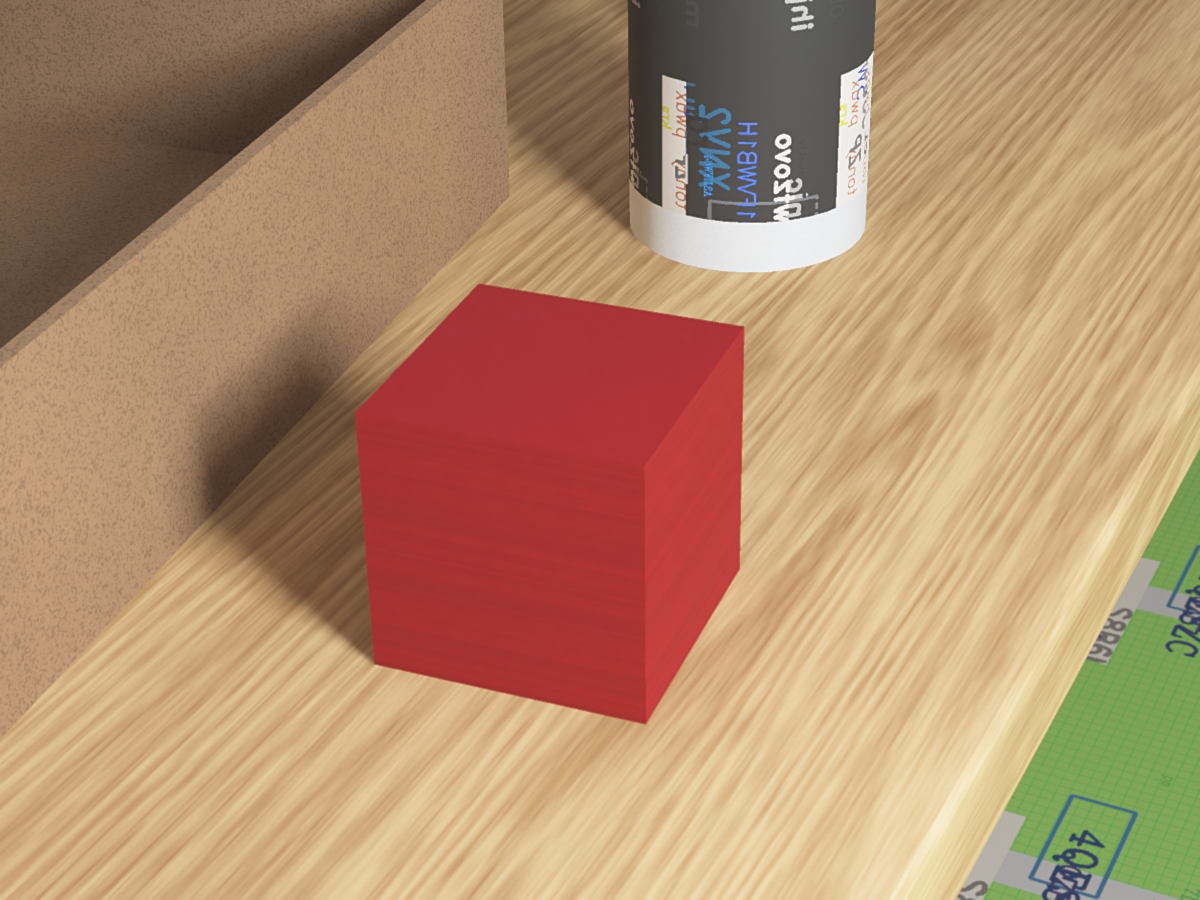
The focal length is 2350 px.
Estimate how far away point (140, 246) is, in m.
0.497
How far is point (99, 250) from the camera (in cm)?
66.4
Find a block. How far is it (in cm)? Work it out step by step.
Pixel: (553, 498)
Endpoints: (514, 695), (578, 300)
Apparent span = √((578 − 514)² + (695 − 300)²) = 400 px
Real span ≈ 8.5 cm
Distance = focal length × real span / apparent span = 2350 × 8.5 / 400 = 49.9 cm
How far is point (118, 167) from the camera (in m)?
0.714
